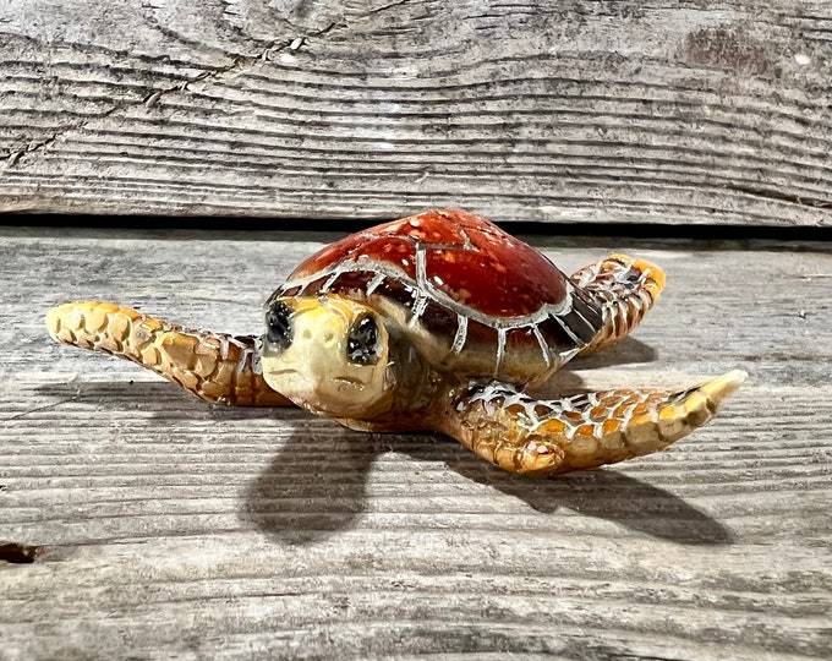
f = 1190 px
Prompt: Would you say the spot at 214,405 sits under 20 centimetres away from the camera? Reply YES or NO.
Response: YES

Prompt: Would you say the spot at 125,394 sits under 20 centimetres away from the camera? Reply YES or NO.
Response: YES

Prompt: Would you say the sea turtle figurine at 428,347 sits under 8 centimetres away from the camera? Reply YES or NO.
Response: NO

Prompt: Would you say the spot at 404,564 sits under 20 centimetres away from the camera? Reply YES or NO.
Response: YES

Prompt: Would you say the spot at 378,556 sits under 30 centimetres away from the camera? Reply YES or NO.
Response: YES

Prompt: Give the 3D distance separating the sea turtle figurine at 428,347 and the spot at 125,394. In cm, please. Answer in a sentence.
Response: In the real scene, the sea turtle figurine at 428,347 and the spot at 125,394 are separated by 4.5 centimetres, point to point.

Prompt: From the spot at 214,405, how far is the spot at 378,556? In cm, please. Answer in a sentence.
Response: As the crow flies, the spot at 214,405 to the spot at 378,556 is 3.8 centimetres.

